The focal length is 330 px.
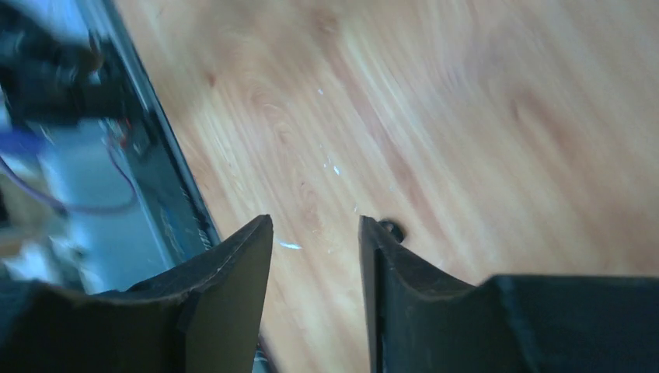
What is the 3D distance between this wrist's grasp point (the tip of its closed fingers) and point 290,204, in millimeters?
189

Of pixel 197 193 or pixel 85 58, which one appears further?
pixel 197 193

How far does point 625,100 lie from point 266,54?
10.89 inches

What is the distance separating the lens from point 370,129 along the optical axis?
27.1 cm

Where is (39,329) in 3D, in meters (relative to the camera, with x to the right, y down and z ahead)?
(-0.029, 0.015, 0.034)

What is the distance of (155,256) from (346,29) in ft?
1.472

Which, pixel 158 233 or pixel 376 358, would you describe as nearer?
pixel 376 358

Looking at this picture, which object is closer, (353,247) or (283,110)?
(353,247)

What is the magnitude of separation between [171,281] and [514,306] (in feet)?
0.232

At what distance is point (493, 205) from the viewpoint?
22.6cm

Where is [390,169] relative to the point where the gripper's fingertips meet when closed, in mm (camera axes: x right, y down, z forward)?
(57, -30, 117)

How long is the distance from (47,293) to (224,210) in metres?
0.378

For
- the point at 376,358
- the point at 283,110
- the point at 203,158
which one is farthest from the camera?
the point at 203,158

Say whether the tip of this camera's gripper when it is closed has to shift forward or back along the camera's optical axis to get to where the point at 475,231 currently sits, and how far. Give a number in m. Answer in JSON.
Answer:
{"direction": "forward", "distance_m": 0.086}

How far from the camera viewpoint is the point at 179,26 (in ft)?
1.306

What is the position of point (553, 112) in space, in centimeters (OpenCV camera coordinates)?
(13.6, -4.3, 19.8)

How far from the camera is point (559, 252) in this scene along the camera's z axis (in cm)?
20.7

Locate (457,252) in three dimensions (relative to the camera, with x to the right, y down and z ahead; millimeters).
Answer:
(97, 50, 245)

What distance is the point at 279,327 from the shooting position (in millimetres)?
376

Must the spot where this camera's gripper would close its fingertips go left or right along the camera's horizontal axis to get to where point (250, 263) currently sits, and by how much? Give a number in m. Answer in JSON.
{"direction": "left", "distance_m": 0.018}

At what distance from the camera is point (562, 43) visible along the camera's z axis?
0.190 metres

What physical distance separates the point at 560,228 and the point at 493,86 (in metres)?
0.098

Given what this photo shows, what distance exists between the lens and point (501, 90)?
8.33 inches

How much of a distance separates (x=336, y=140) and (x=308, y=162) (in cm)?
3.8

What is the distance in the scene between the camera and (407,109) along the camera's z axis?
25.0 cm

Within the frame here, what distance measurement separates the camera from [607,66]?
0.180 m

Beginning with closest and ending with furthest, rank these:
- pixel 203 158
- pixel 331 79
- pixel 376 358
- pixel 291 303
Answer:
pixel 376 358 < pixel 331 79 < pixel 291 303 < pixel 203 158
